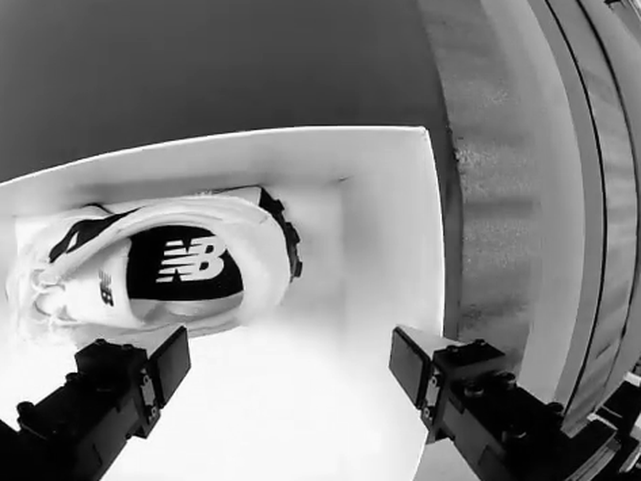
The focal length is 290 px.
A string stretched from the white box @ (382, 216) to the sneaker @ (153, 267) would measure 15.5 centimeters.
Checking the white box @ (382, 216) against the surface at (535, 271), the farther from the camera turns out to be the surface at (535, 271).
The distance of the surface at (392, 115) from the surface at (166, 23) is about 24.7 centimeters.
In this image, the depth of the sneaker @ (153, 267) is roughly 17.6 centimeters.
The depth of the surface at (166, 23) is 19.6 centimeters.
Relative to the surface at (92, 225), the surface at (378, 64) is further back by 8.0 centimeters.
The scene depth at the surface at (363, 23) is 22.4 centimeters.
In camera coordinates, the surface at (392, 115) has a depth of 23.4 centimeters.
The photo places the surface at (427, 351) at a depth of 8.3 centimeters.
